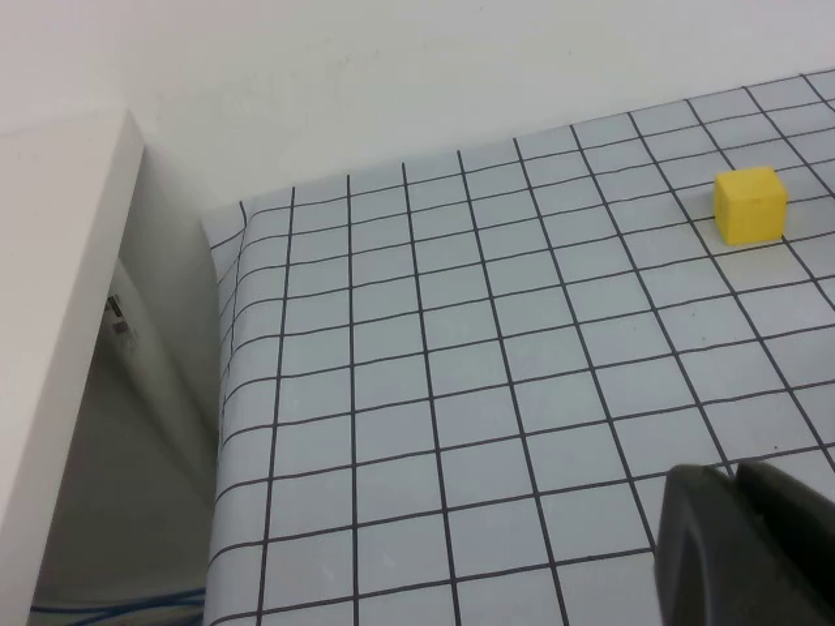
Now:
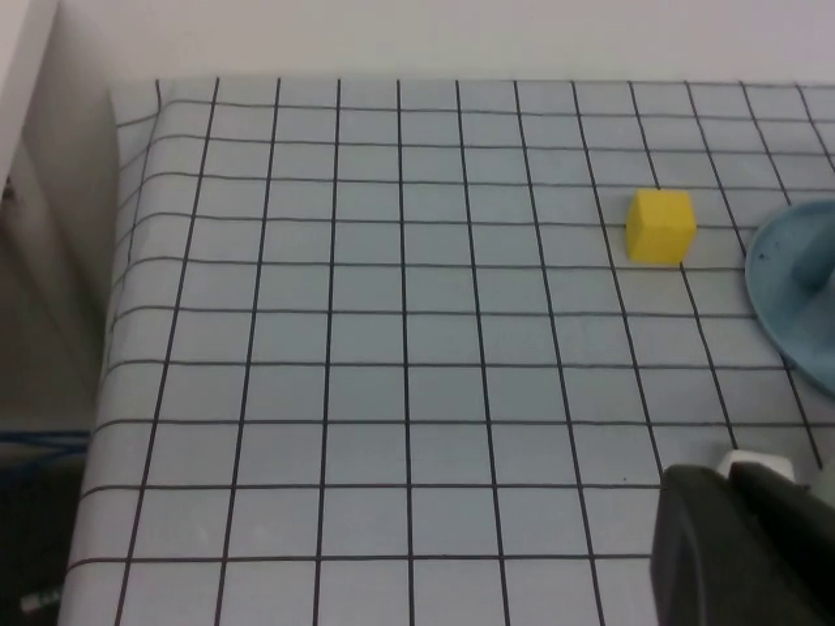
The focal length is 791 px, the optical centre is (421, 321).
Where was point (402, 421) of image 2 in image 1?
[517, 436]
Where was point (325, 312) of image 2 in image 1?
[421, 353]
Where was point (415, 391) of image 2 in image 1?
[525, 407]
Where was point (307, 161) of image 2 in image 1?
[383, 232]
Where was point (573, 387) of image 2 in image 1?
[695, 371]
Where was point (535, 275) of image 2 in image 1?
[629, 279]
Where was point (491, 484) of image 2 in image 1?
[626, 478]
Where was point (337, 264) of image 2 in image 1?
[426, 309]
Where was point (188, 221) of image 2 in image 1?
[280, 304]
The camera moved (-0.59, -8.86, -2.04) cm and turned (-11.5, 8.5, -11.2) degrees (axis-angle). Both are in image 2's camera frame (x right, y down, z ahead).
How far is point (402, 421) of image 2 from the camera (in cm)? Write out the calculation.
In image 1: (517, 436)
Lens distortion: small
Corrected for the turn = (517, 436) rotated by (11.5, -8.5, 11.2) degrees = (391, 282)
Parallax in y = 282 - 421 = -139 px
Pixels from centre = 282 - 321 = -39 px
Depth = (focal length * move down - pixels from centre * move ahead) / parallax = (791 * (-8.86) - (-39) * (-2.04)) / (-139) = (-7008.26 - 79.56) / (-139) = -7087.82 / (-139) = 51.0 cm
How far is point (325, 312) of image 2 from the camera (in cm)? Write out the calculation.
In image 1: (421, 353)
Lens distortion: small
Corrected for the turn = (421, 353) rotated by (11.5, -8.5, 11.2) degrees = (312, 181)
Parallax in y = 181 - 312 = -131 px
Pixels from centre = 181 - 321 = -140 px
Depth = (focal length * move down - pixels from centre * move ahead) / parallax = (791 * (-8.86) - (-140) * (-2.04)) / (-131) = (-7008.26 - 285.6) / (-131) = -7293.86 / (-131) = 55.7 cm
